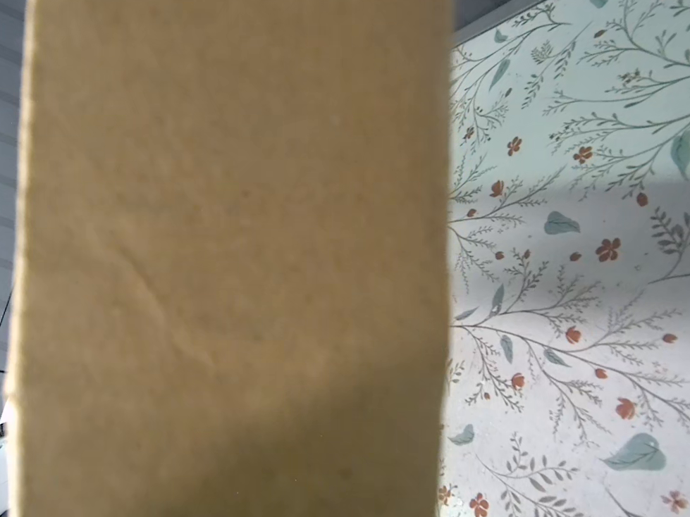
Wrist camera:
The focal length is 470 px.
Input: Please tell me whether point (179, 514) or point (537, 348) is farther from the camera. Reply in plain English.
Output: Looking at point (179, 514) and point (537, 348), the one further back is point (537, 348).
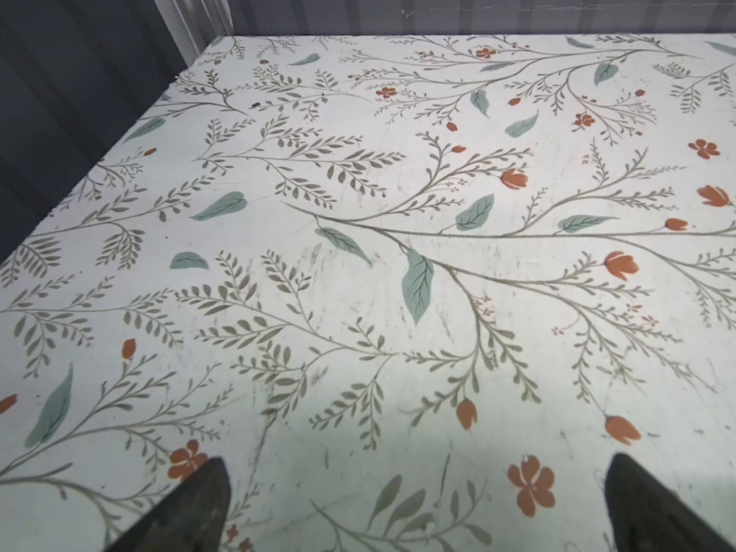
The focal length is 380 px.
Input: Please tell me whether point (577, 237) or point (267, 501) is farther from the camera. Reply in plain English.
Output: Looking at point (577, 237) and point (267, 501), the one further back is point (577, 237).
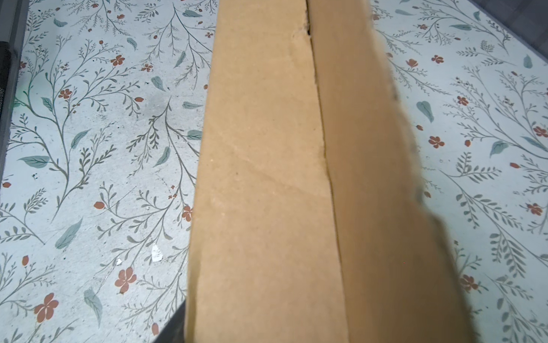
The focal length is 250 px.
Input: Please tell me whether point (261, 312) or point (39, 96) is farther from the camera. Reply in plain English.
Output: Looking at point (261, 312) and point (39, 96), the one further back is point (39, 96).
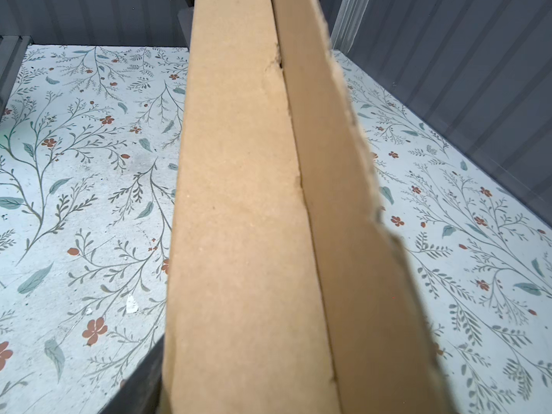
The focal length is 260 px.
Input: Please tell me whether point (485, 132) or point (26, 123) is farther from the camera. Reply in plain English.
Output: Looking at point (485, 132) and point (26, 123), the one further back is point (485, 132).
